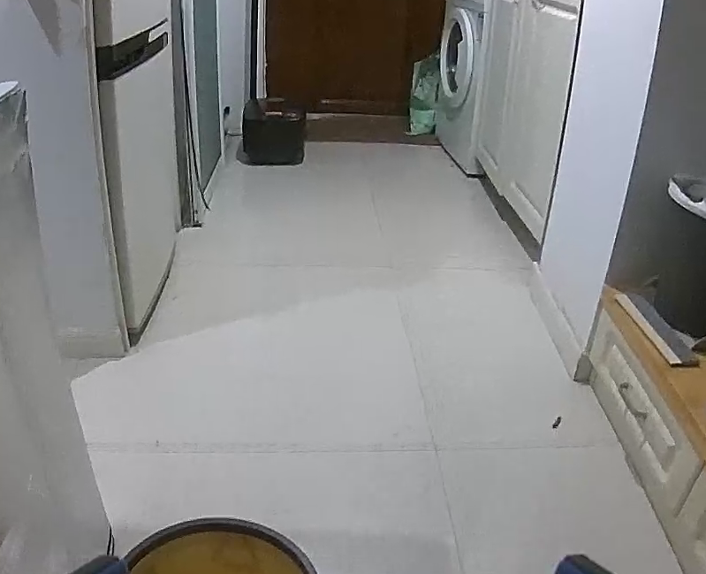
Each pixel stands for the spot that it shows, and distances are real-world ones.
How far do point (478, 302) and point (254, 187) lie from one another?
109.0 centimetres

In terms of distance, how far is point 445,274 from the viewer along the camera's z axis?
76.71 inches

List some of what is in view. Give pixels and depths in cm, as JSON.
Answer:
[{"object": "low wooden cabinet", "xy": [687, 440], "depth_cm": 102.5}, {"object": "fridge", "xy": [135, 140], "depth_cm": 145.8}]

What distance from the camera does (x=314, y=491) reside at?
116.1cm

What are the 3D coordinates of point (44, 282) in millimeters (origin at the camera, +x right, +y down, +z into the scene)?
(-380, -16, 754)

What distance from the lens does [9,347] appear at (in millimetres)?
644

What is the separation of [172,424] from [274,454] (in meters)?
0.231

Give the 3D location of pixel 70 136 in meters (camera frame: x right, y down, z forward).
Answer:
(-0.574, -0.326, 1.248)

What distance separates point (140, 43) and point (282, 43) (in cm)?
189.2

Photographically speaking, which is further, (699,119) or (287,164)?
(287,164)

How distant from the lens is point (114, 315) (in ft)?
4.775

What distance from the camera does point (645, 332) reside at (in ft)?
4.019

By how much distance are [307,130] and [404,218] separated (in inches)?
42.26

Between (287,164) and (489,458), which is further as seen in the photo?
(287,164)

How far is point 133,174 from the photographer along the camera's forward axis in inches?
57.22

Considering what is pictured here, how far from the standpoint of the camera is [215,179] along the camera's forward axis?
251.4 centimetres

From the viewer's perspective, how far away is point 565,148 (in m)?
1.646

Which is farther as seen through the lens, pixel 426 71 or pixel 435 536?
pixel 426 71
